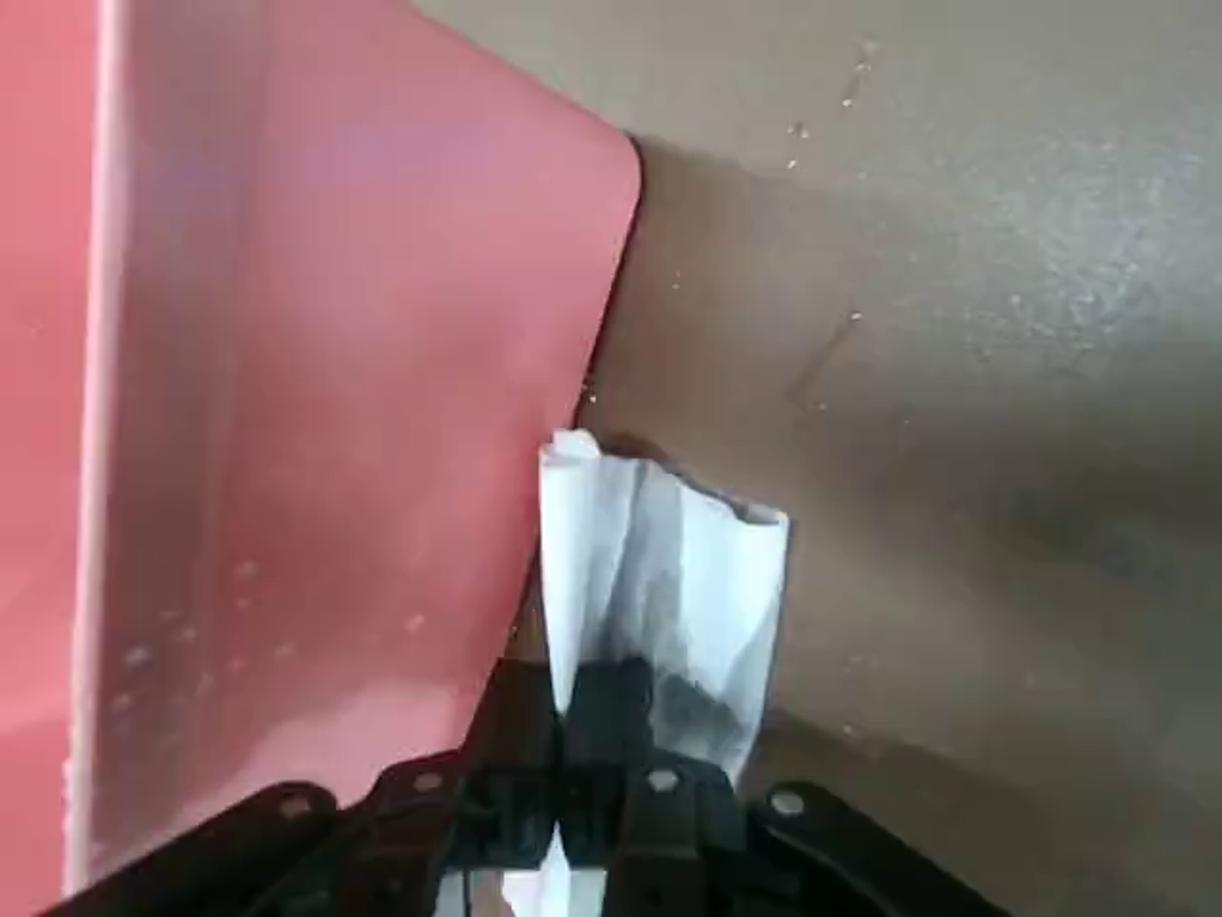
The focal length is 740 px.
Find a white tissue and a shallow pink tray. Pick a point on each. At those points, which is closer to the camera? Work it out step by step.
White tissue: at (663, 572), depth ≈ 15.7 cm
Shallow pink tray: at (363, 230), depth ≈ 10.2 cm
Comparison: 10.2 < 15.7
Closer: shallow pink tray
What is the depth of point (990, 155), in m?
0.116
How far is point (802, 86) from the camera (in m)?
0.132
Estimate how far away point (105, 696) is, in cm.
9.8
